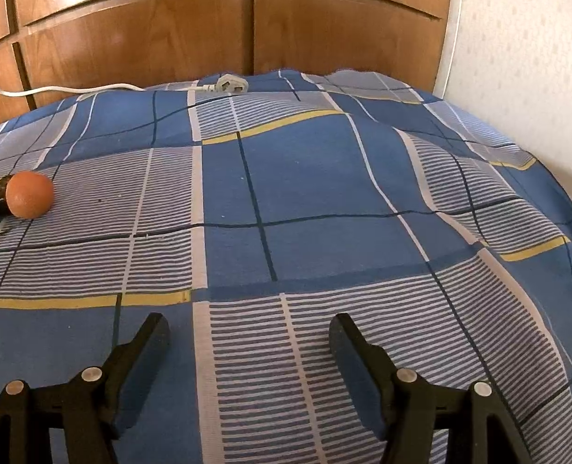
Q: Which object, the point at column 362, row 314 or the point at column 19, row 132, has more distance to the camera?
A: The farther one is the point at column 19, row 132.
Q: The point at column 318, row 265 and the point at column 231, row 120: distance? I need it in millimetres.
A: They're about 164mm apart.
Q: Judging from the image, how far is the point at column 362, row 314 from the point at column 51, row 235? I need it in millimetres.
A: approx 197mm
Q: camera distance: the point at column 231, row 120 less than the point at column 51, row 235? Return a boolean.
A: false
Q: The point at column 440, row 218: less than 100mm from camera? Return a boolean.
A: false
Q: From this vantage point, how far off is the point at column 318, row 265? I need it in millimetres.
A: The camera is 151mm from the point at column 318, row 265.
